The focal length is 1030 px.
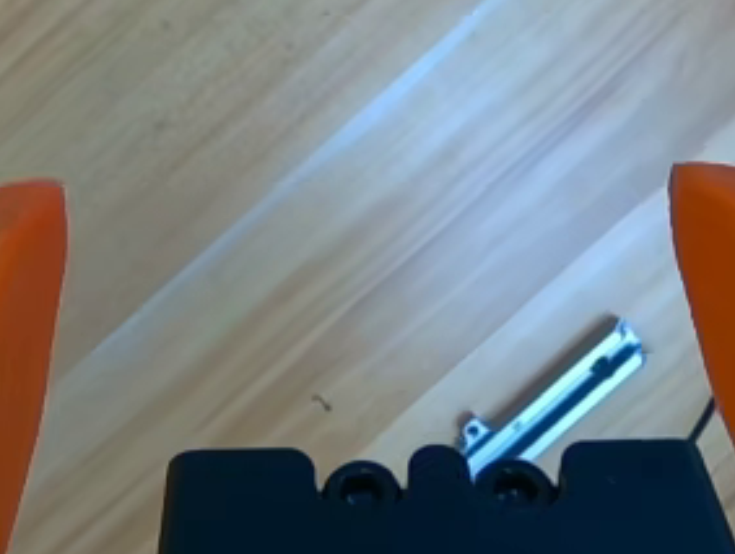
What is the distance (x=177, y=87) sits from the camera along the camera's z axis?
14.15 inches

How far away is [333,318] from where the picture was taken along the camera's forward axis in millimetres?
372

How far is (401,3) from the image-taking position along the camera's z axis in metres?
0.359

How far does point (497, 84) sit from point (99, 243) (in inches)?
6.05

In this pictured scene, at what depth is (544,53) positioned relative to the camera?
364 mm

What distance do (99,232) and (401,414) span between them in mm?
127

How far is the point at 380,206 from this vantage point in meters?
0.368

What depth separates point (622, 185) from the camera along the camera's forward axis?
371 mm

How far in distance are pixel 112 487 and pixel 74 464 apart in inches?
0.65

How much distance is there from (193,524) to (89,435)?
12.27 inches

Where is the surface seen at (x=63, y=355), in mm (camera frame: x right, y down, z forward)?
(-110, 28, 369)

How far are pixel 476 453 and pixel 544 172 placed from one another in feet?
0.333

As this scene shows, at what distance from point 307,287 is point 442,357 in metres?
0.055

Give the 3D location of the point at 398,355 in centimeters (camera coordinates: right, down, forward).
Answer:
(1.1, 2.7, 37.5)

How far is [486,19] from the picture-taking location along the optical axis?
36.1cm

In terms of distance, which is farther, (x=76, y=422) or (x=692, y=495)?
(x=76, y=422)

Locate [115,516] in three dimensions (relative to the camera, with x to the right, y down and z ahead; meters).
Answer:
(-0.092, 0.086, 0.377)

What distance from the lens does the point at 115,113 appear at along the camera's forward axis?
359 mm

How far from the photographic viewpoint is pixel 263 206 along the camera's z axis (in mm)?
366

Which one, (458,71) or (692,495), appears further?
(458,71)
